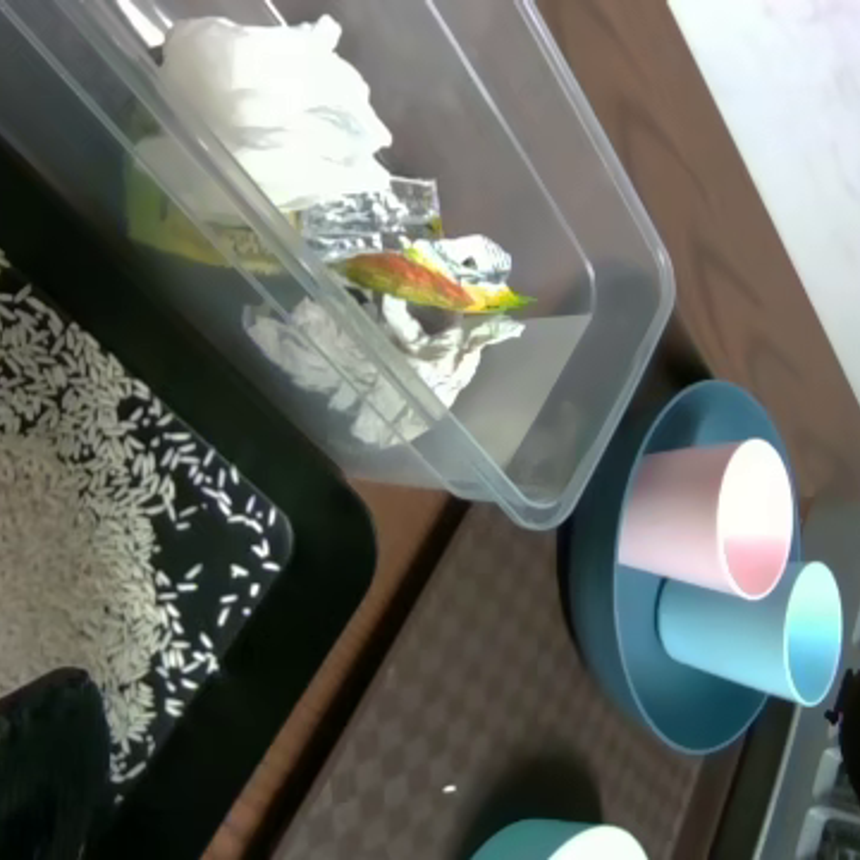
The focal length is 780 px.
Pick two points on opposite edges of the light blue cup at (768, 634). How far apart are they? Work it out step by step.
Actual size ≈ 10.3 cm
Edges: (660, 634), (842, 634)
Size in the image = 842 - 660 = 182 px
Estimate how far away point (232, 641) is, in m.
0.28
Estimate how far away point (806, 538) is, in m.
0.62
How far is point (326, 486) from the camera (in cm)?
28.2
